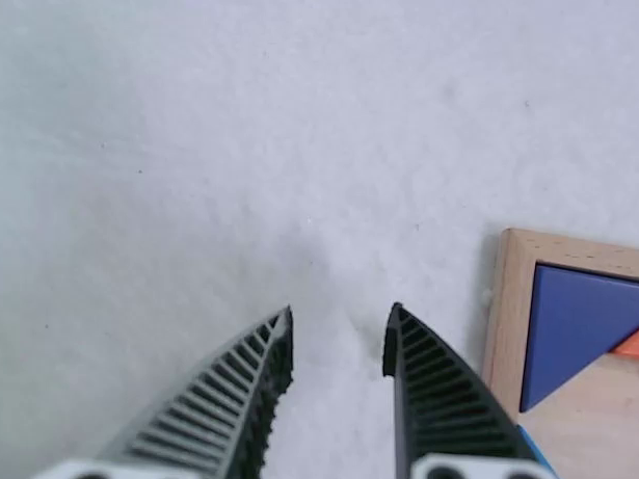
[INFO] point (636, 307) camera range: 14.8 centimetres
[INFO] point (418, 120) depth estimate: 15.9 centimetres
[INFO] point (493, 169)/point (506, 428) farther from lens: Point (493, 169)
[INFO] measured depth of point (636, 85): 16.2 centimetres
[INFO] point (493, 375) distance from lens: 14.8 centimetres
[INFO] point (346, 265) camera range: 15.4 centimetres
